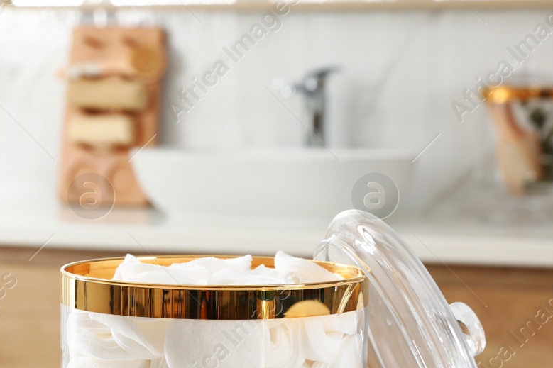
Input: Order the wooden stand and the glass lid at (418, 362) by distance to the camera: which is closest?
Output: the glass lid
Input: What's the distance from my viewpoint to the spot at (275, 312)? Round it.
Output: 3 ft
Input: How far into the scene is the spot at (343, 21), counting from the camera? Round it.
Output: 7 ft
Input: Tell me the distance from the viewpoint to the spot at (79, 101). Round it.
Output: 7 ft
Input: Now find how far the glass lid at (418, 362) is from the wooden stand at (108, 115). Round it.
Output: 4 ft
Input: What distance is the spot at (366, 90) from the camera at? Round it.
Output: 7 ft
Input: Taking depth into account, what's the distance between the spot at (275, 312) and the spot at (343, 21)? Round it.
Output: 4 ft
